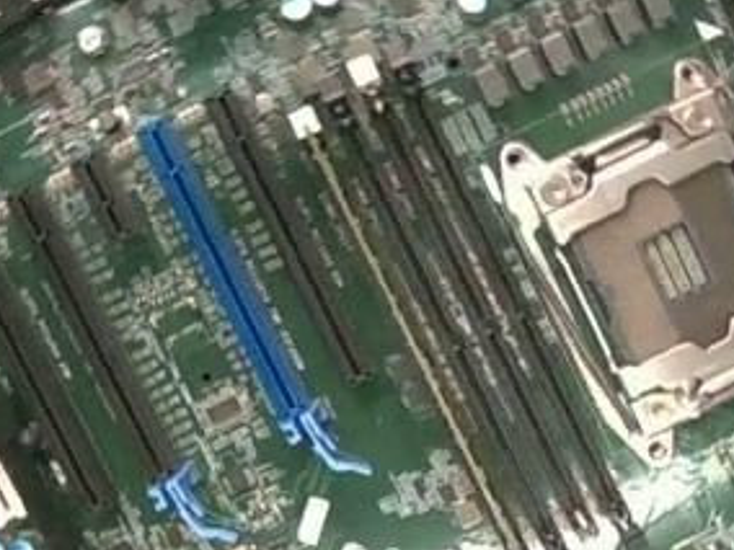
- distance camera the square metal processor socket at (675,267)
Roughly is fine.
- Roughly 11 inches.
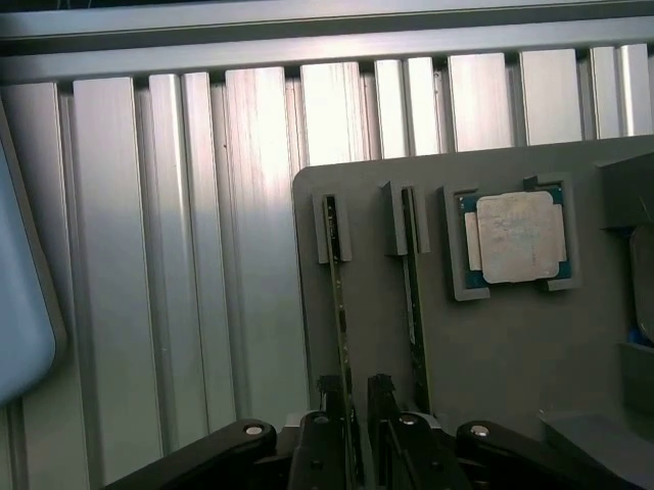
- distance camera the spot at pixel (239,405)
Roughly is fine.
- Roughly 8 inches.
